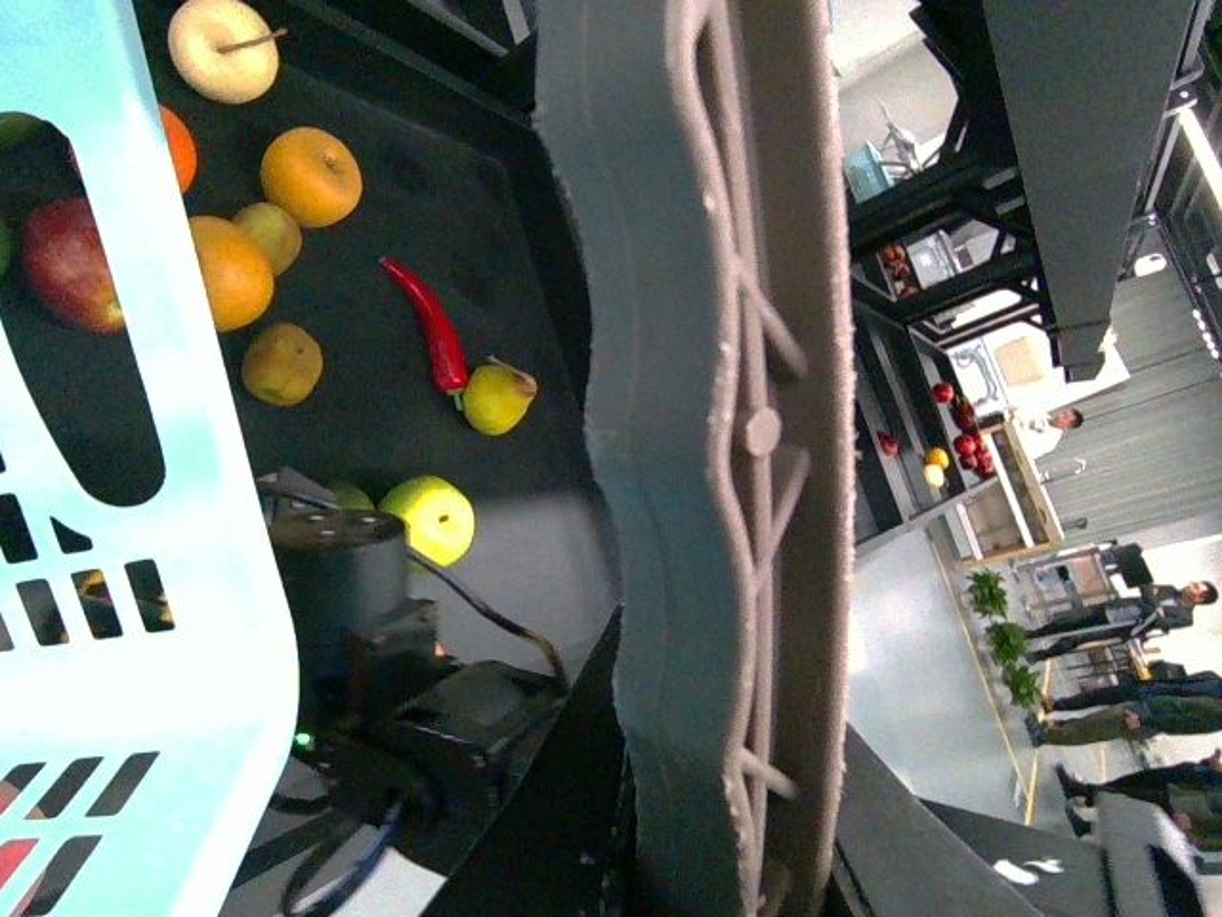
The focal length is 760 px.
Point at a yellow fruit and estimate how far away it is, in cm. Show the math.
Position in the image: (281, 363)
Edge pixels: (265, 399), (301, 327)
Span in pixels = sqrt((301 - 265)^2 + (399 - 327)^2) = 80 px
True span ≈ 6.1 cm
Distance = focal length * true span / span in pixels = 760 * 6.1 / 80 = 58.0 cm
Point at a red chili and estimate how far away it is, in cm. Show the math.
Position in the image: (440, 333)
Edge pixels: (405, 267), (461, 393)
Span in pixels = sqrt((461 - 405)^2 + (393 - 267)^2) = 138 px
True span ≈ 13.1 cm
Distance = focal length * true span / span in pixels = 760 * 13.1 / 138 = 72.1 cm
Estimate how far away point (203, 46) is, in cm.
57.4
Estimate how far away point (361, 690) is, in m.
0.279
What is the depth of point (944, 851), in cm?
6.4
